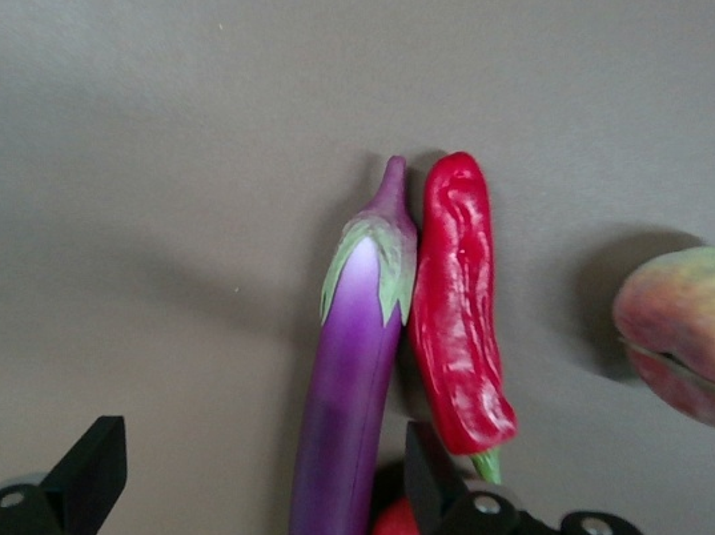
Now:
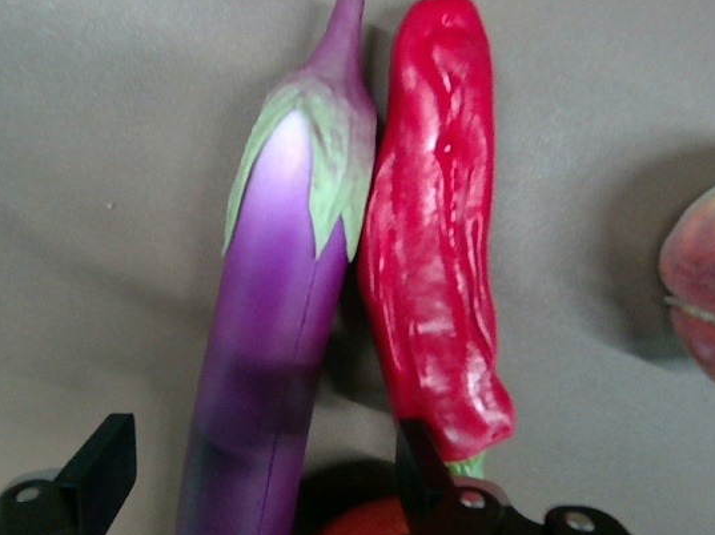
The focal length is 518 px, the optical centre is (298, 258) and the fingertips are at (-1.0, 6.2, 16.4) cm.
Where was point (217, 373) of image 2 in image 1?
[319, 402]
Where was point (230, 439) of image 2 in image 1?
[329, 449]
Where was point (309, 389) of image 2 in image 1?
[379, 410]
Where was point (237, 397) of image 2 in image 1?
[333, 418]
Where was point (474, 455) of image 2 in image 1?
[491, 448]
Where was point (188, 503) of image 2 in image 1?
[298, 500]
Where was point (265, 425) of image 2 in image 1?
[352, 440]
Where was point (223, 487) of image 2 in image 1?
[324, 485]
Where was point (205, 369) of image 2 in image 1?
[310, 398]
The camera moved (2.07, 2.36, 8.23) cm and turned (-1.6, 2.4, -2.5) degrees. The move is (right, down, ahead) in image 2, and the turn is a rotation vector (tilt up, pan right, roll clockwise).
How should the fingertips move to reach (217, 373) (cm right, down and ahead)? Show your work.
Match in image 1: (319, 402)
Lens distortion: small
Corrected for the turn = (319, 402) rotated by (1.6, -2.4, 2.5) degrees = (291, 387)
Parallax in x = 291 - 217 = 74 px
Pixels from centre = 291 - 298 = -7 px
Depth = (focal length · move right - pixels from centre · move ahead) / parallax = (518 · 2.07 - (-7) · 8.23) / 74 = (1072.26 - (-57.61)) / 74 = 1129.87 / 74 = 15.3 cm
Right of the camera = (x - centre x) · depth / focal length = (217 - 298) · 15.3 / 518 = -2.4 cm
Down from the camera = (y - centre y) · depth / focal length = (373 - 258) · 15.3 / 518 = 3.4 cm
Offset = (right, down, depth) - fingertips = (-2.4, 3.4, 15.3) - (-1.0, 6.2, 16.4) = (-1.4, -2.8, -1.1) cm
Between the fingers? no
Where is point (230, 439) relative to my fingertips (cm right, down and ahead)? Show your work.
Match in image 1: (329, 449)
Lens distortion: small
Corrected for the turn = (329, 449) rotated by (1.6, -2.4, 2.5) degrees = (299, 433)
Parallax in x = 299 - 230 = 69 px
Pixels from centre = 299 - 298 = 1 px
Depth = (focal length · move right - pixels from centre · move ahead) / parallax = (518 · 2.07 - 1 · 8.23) / 69 = (1072.26 - 8.23) / 69 = 1064.03 / 69 = 15.4 cm
Right of the camera = (x - centre x) · depth / focal length = (230 - 298) · 15.4 / 518 = -2.0 cm
Down from the camera = (y - centre y) · depth / focal length = (439 - 258) · 15.4 / 518 = 5.4 cm
Offset = (right, down, depth) - fingertips = (-2.0, 5.4, 15.4) - (-1.0, 6.2, 16.4) = (-1.0, -0.8, -1.0) cm
Between the fingers? yes
